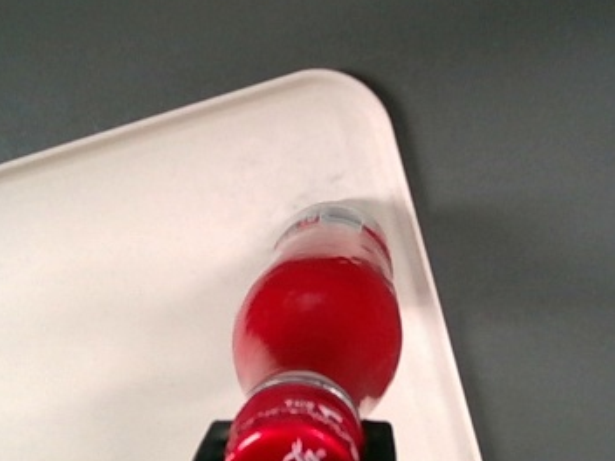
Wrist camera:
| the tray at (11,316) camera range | 0.345 m |
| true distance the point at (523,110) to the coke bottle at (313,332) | 0.181 m |
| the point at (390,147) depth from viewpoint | 0.304 m |
